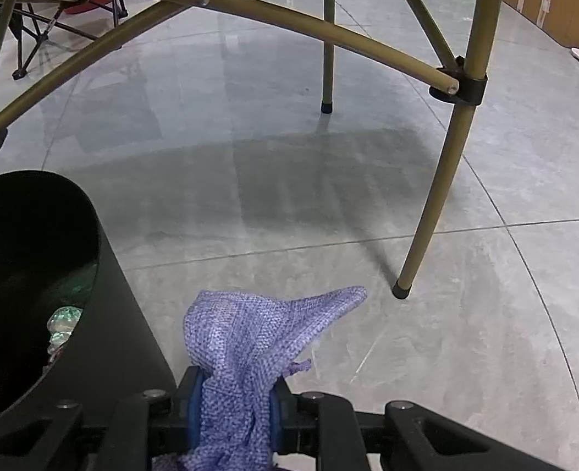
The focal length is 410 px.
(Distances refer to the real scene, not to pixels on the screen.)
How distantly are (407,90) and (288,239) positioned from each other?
0.527 meters

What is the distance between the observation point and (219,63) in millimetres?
935

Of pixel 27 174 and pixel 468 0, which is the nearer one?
pixel 27 174

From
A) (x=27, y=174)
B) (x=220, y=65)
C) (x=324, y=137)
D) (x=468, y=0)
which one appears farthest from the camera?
(x=468, y=0)

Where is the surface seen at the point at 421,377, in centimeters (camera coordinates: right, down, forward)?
(16.6, 16.9, 46.3)

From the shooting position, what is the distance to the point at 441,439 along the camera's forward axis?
7.5 centimetres

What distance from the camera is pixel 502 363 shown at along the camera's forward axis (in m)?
0.476

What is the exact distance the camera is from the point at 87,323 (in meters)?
0.199

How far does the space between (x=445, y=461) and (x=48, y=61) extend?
4.483 feet

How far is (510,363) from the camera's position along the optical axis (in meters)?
0.476

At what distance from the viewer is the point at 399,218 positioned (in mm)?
625

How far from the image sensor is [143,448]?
2.53 inches

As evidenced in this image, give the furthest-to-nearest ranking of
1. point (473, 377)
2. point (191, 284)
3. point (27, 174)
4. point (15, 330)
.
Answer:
point (191, 284) > point (473, 377) > point (15, 330) > point (27, 174)

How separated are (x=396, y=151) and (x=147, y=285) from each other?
0.494 meters

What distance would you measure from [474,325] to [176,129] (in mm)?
622

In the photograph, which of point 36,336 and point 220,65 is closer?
point 36,336

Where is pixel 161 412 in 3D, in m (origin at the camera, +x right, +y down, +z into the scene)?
(-0.031, 0.043, 0.090)

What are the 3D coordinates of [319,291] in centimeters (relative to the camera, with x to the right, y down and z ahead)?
(4.0, 7.3, 53.7)

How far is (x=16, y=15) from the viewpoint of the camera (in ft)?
3.058

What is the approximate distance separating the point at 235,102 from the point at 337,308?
736 millimetres

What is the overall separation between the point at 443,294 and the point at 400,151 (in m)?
0.304

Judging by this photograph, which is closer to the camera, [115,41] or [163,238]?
[115,41]

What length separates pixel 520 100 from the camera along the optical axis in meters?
0.916
